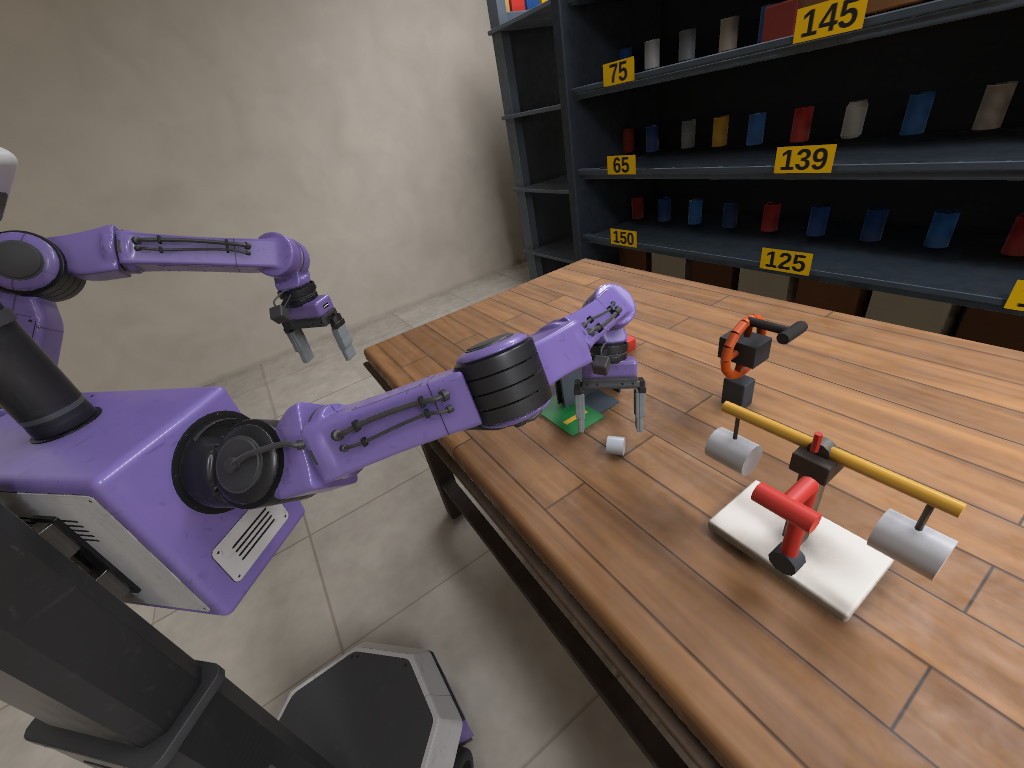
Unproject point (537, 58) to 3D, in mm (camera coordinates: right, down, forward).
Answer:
(185, -2358, 3017)

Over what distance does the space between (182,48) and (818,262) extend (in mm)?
3815

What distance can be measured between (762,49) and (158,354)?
4.02 m

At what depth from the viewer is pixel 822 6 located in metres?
1.31

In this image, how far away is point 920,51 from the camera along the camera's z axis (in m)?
1.67

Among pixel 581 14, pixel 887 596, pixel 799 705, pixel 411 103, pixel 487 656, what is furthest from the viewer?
pixel 411 103

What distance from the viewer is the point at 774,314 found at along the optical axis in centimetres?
110.5

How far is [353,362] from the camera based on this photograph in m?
3.23

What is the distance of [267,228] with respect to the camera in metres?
3.20

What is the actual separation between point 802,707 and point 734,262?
1.89 m

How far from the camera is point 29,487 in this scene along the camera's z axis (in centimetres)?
41.9

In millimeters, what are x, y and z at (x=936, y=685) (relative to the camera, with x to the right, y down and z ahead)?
(437, 310, 429)

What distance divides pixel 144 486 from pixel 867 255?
7.793 ft

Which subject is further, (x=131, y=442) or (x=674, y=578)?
(x=674, y=578)

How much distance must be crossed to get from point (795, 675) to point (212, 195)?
3.85 m

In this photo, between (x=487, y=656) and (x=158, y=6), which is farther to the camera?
(x=158, y=6)

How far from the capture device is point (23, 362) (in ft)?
1.47

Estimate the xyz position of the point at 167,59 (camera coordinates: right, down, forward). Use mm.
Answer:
(-2144, -2019, 2591)

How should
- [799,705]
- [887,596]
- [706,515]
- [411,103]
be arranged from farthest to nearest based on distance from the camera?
1. [411,103]
2. [706,515]
3. [887,596]
4. [799,705]

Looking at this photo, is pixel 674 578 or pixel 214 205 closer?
pixel 674 578

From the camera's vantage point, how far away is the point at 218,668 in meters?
0.56

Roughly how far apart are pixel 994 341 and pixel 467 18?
13.189 feet

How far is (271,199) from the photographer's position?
314.3cm
